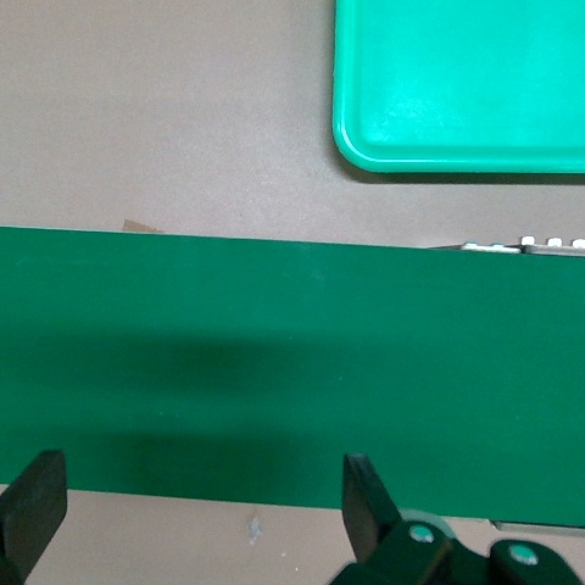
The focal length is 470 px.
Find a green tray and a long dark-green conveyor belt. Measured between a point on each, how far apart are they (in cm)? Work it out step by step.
Green tray: pixel (489, 85), depth: about 31.1 cm
Long dark-green conveyor belt: pixel (213, 368), depth: about 26.2 cm
Gap across the image: about 25.5 cm
Depth gap = 31.1 - 26.2 = 4.9 cm
Distance = sqrt(gap across the image^2 + depth gap^2) = sqrt(25.5^2 + 4.9^2) = 26.0 cm
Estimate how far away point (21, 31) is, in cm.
32.1
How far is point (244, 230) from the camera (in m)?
0.326
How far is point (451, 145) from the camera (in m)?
0.313
